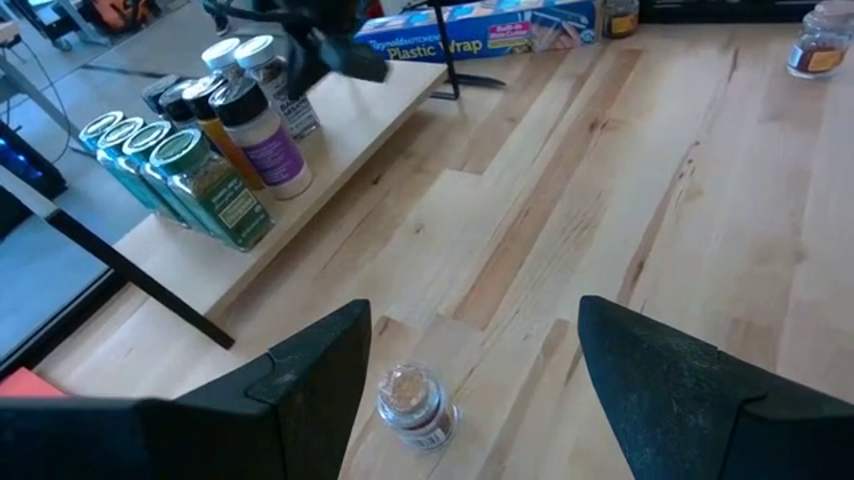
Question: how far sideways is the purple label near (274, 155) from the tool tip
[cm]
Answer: left 16

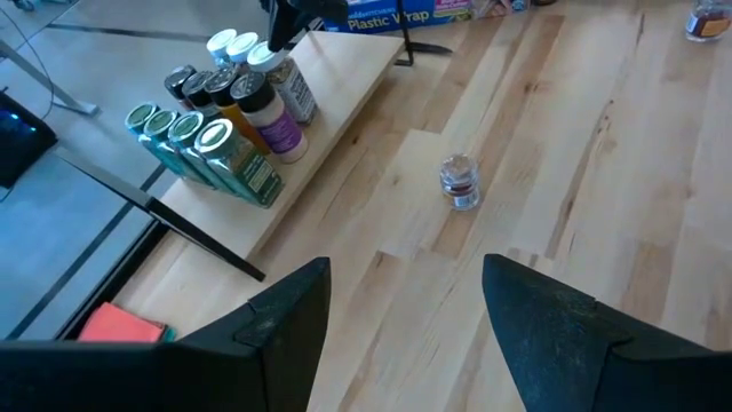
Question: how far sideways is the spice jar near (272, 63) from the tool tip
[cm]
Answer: left 12

